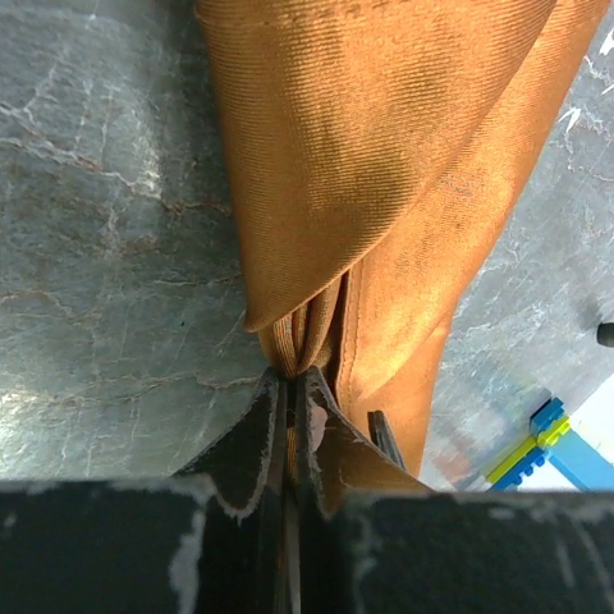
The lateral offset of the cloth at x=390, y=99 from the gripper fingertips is 0.019 m right.
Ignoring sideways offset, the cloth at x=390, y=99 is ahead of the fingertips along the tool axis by 0.015 m.
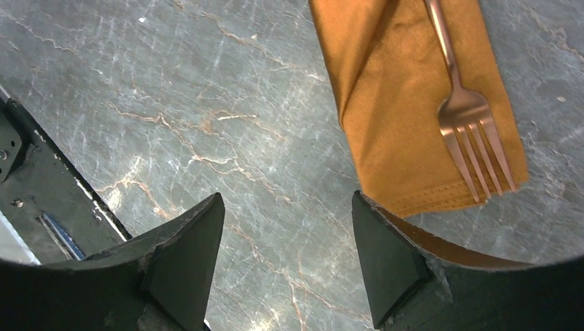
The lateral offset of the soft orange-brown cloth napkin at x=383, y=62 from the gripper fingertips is 0.057 m right.
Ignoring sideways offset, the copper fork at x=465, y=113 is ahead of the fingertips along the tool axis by 0.045 m.
